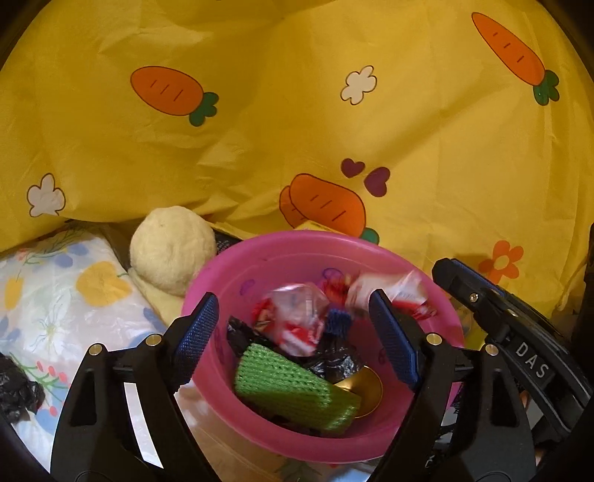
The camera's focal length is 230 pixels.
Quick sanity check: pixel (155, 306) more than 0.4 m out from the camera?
no
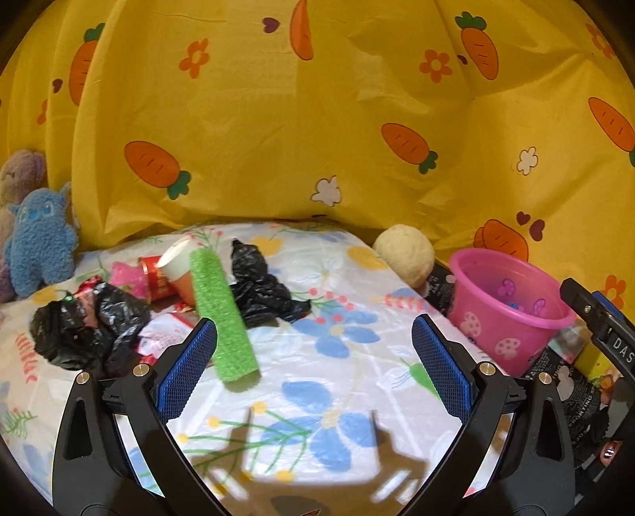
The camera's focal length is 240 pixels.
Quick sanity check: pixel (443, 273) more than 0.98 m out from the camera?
no
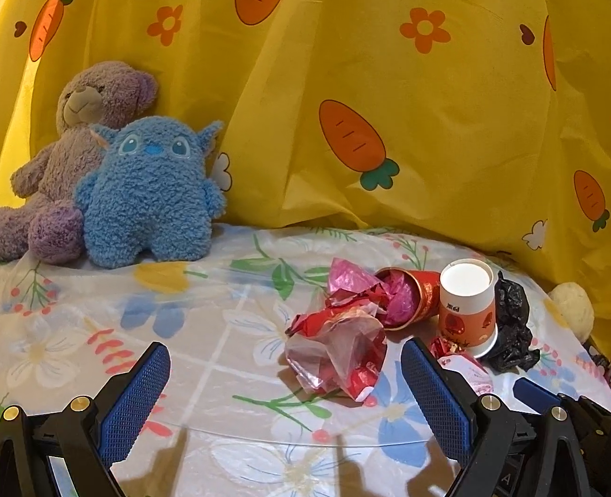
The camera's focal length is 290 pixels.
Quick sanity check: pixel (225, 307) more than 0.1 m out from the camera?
yes
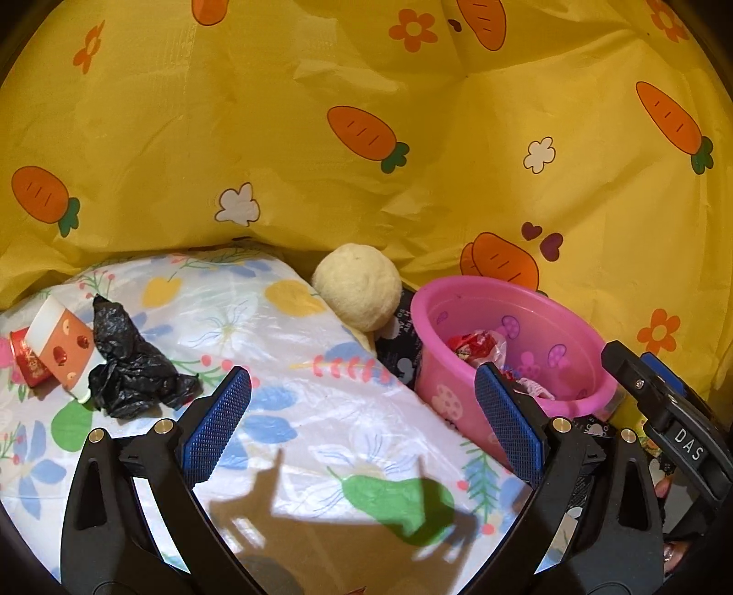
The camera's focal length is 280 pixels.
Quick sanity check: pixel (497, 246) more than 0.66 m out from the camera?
no
